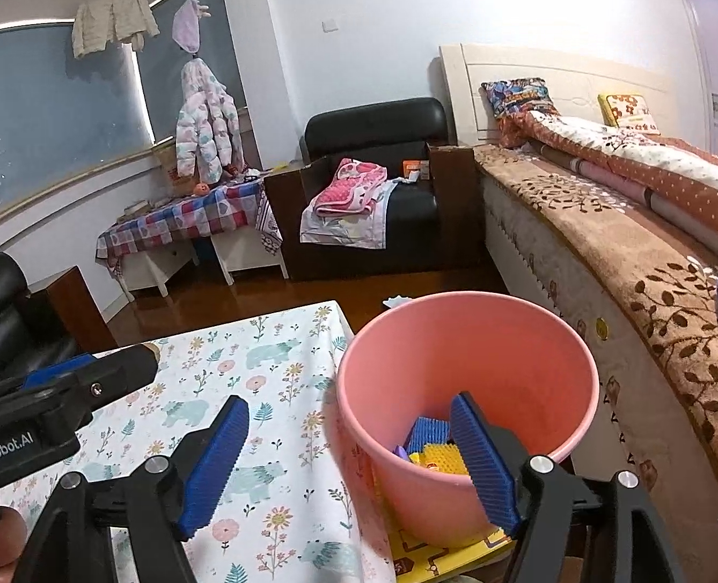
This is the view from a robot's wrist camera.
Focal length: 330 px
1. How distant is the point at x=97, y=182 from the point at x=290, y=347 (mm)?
2223 mm
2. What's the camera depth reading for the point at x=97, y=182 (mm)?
1609 mm
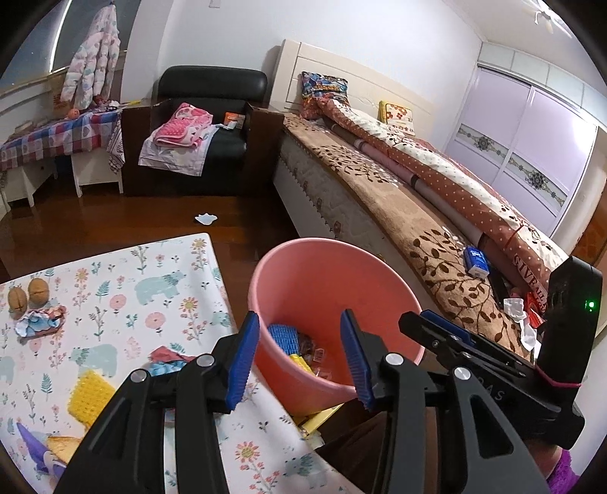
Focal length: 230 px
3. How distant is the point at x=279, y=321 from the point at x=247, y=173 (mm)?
1076 mm
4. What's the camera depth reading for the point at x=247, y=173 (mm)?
1260 mm
